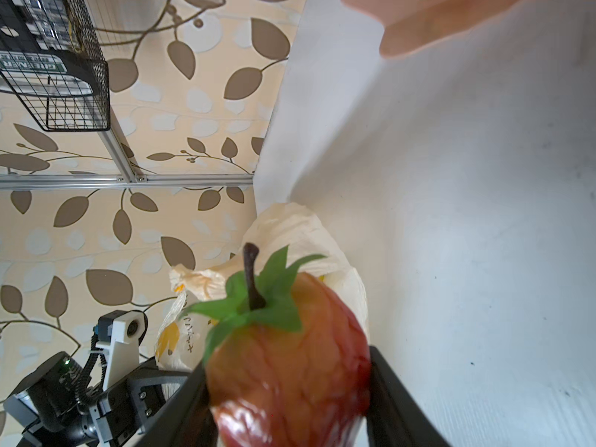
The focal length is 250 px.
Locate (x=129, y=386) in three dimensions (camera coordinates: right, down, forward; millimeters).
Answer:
(-213, 192, 315)

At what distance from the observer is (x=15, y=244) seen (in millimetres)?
729

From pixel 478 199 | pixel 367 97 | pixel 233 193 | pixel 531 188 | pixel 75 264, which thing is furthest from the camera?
pixel 233 193

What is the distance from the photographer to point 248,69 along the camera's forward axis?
57.0cm

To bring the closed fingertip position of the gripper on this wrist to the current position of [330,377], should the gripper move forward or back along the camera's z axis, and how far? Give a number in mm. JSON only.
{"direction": "back", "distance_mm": 24}

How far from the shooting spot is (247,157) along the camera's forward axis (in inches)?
34.90

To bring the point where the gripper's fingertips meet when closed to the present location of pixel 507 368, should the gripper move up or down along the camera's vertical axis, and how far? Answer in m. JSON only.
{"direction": "down", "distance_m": 0.044}

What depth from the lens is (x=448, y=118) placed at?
0.649 feet

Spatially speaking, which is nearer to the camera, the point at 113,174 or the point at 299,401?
the point at 299,401

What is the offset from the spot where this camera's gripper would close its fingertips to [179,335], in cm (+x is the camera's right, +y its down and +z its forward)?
(-15.0, 8.6, 22.5)

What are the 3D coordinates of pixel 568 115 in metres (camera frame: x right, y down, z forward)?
(0.145, -0.054, 0.135)

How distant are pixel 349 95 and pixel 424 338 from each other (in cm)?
27.4

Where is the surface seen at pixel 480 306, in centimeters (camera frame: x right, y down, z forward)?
(13.4, 5.7, 18.7)

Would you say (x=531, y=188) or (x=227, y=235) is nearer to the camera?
(x=531, y=188)

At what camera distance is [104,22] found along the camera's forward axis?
429 mm

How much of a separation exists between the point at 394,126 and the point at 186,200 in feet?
2.776

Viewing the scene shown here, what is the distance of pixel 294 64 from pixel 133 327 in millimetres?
506

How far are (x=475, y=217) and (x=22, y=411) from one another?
1.754 ft

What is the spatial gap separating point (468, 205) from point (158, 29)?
57.7 cm

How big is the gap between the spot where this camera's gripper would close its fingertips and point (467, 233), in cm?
16.8

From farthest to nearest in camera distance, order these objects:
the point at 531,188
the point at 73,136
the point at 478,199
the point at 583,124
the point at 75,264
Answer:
1. the point at 75,264
2. the point at 73,136
3. the point at 478,199
4. the point at 531,188
5. the point at 583,124

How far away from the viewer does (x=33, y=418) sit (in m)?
0.312

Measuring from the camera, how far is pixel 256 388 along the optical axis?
0.068m

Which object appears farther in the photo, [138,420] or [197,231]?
[197,231]

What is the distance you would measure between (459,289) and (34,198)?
1.133 meters

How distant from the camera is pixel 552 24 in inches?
5.38

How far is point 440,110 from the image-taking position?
0.204 metres
